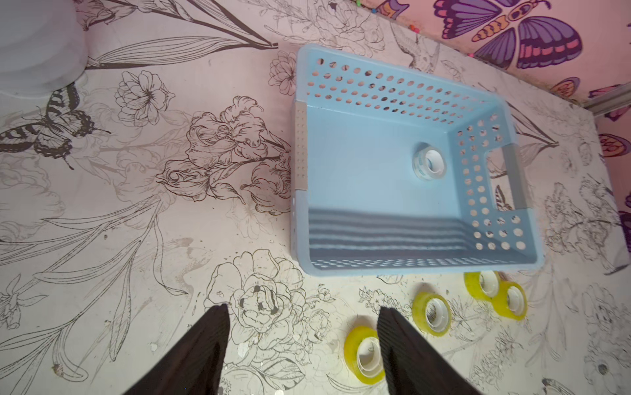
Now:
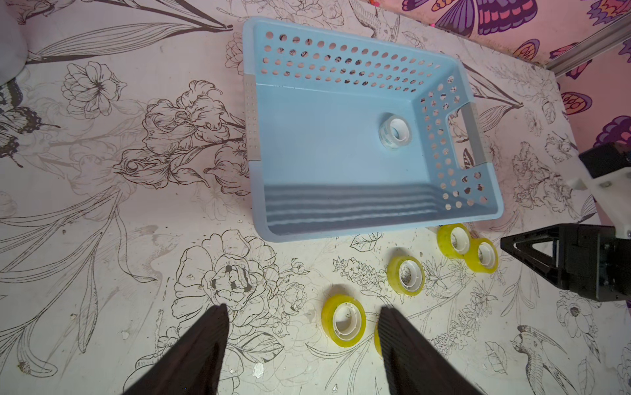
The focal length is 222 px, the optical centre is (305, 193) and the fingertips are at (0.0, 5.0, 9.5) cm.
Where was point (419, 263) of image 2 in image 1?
[446, 303]
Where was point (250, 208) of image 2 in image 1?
[283, 229]
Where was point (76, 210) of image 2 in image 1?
[119, 216]
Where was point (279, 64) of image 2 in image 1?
[325, 88]
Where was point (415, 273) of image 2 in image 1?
[441, 312]
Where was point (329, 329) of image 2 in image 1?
[352, 362]
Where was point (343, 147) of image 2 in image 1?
[378, 174]
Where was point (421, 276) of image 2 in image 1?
[447, 316]
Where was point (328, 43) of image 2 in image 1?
[375, 73]
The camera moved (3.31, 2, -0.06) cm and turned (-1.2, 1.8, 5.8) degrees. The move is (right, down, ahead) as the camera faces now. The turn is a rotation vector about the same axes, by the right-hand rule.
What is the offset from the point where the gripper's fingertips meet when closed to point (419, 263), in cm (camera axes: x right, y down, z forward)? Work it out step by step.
Same point in image 1: (446, 303)
Lens distortion: small
Corrected for the turn = (446, 303) rotated by (1.2, -1.8, -5.8) degrees = (445, 281)
Parallax in x = 445 - 419 = 26 px
Pixels from centre = 445 - 305 = 140 px
Depth = (focal length × move right - pixels from centre × move ahead) / parallax = (222 × 3.31 - 140 × (-0.06)) / 26 = (734.82 - (-8.4)) / 26 = 743.22 / 26 = 28.6 cm
Right of the camera ≈ 14.8 cm
Down from the camera ≈ 8.5 cm
Offset = (right, down, depth) - fingertips = (14.8, 8.5, 28.6) - (0.0, 5.0, 9.5) = (14.8, 3.5, 19.1) cm
Between the fingers? no
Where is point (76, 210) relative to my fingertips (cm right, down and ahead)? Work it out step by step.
Same point in image 1: (119, 216)
Lens distortion: small
Corrected for the turn = (119, 216) rotated by (1.2, -1.8, -5.8) degrees = (111, 231)
Parallax in x = 111 - 76 = 35 px
Pixels from centre = 111 - 305 = -194 px
Depth = (focal length × move right - pixels from centre × move ahead) / parallax = (222 × 3.31 - (-194) × (-0.06)) / 35 = (734.82 - 11.64) / 35 = 723.18 / 35 = 20.7 cm
Right of the camera ≈ -21.4 cm
Down from the camera ≈ 1.4 cm
Offset = (right, down, depth) - fingertips = (-21.4, 1.4, 20.7) - (0.0, 5.0, 9.5) = (-21.4, -3.6, 11.2) cm
Between the fingers? no
